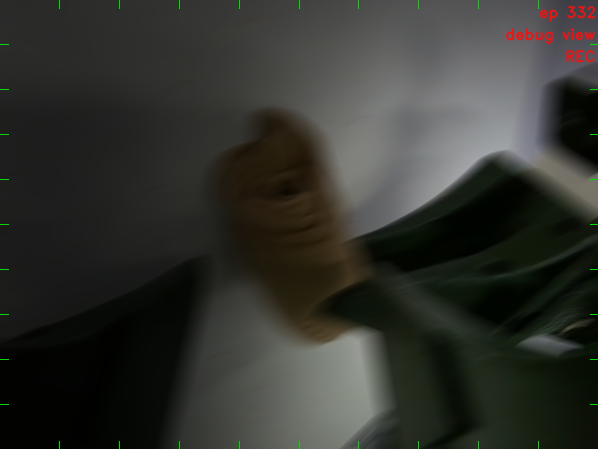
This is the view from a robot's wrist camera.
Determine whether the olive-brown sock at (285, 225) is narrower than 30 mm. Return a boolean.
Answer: False
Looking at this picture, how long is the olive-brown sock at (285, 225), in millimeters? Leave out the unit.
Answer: 114
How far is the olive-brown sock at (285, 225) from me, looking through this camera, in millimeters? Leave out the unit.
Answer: 147
